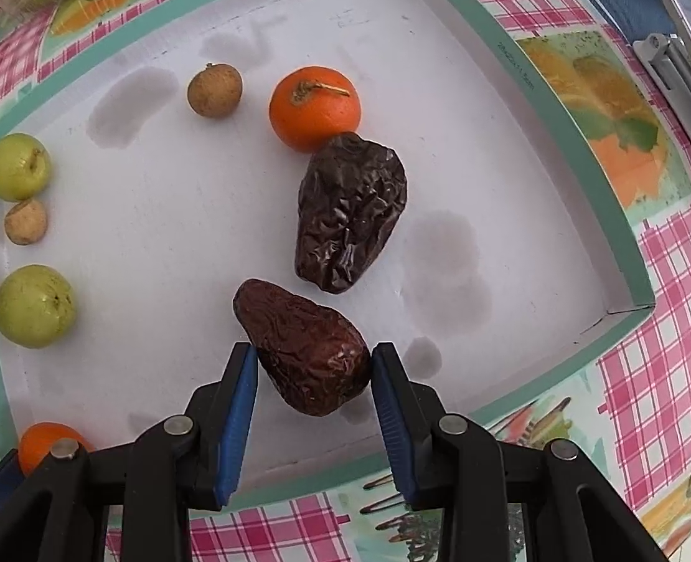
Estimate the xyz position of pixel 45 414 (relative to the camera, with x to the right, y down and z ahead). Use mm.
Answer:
(-154, 74, 145)

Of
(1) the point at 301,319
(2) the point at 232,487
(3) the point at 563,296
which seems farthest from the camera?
(3) the point at 563,296

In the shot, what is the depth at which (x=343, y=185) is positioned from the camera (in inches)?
4.69

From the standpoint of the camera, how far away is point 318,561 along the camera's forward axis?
0.425 ft

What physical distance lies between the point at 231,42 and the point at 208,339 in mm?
154

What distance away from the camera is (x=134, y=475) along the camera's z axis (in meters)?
0.06

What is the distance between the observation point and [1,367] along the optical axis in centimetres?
13.7

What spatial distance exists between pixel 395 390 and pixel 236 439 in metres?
0.04

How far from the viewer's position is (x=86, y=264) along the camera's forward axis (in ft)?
0.51

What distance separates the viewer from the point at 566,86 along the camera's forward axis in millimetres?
158

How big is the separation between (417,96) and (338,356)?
121 millimetres

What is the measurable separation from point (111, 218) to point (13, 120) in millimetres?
113

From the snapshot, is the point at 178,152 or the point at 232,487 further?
the point at 178,152

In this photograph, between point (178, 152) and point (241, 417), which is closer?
point (241, 417)

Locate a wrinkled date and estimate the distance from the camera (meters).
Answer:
(305, 344), 0.111 meters

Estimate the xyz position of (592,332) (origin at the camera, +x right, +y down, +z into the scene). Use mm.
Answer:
(102, 23, 133)

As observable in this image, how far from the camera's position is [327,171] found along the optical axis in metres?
0.12

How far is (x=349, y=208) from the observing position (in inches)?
4.81
